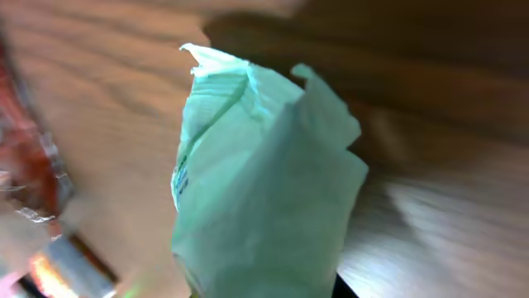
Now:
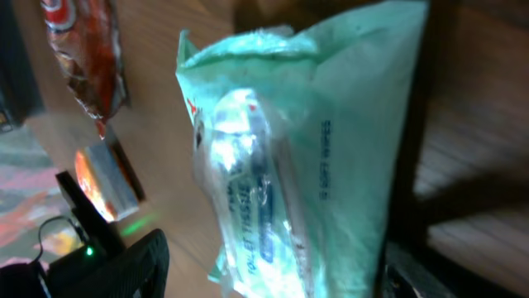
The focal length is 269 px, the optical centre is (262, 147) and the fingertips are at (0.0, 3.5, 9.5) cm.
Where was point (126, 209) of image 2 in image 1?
[102, 296]
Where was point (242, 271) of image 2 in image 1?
out of view
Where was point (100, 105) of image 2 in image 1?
[47, 206]
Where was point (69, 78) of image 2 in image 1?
[9, 190]
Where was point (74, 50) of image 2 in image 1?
[7, 163]
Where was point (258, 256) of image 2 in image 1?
out of view
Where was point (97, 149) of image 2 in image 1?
[56, 245]
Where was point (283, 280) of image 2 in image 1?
out of view
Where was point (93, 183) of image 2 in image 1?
[60, 282]
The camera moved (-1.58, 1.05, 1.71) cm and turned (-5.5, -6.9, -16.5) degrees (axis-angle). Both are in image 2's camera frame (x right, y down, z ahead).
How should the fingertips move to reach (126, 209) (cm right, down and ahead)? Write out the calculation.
In image 1: (102, 296)
Lens distortion: small
With the camera's turn undone = (102, 296) rotated by (5.5, 6.9, 16.5) degrees = (120, 215)
Shift in x = 120 − 126 = -6 px, too small to triangulate
Estimated depth ≈ 24.6 cm
Right of the camera = (x − centre x) × depth / focal length = (126 − 262) × 24.6 / 269 = -12.4 cm
Down from the camera = (y − centre y) × depth / focal length = (209 − 147) × 24.6 / 269 = 5.7 cm
From the fingertips = (right, down, depth) − fingertips = (-12.4, 5.7, 24.6) − (0.0, 3.5, 9.5) = (-12.4, 2.2, 15.1) cm
Between the fingers? no
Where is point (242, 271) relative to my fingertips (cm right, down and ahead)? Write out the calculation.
In image 1: out of view, so can't triangulate
Estimated depth ≈ 8.8 cm
Right of the camera = (x − centre x) × depth / focal length = (242 − 262) × 8.8 / 269 = -0.7 cm
Down from the camera = (y − centre y) × depth / focal length = (271 − 147) × 8.8 / 269 = 4.1 cm
From the fingertips = (right, down, depth) − fingertips = (-0.7, 4.1, 8.8) − (0.0, 3.5, 9.5) = (-0.7, 0.6, -0.7) cm
Between the fingers? yes
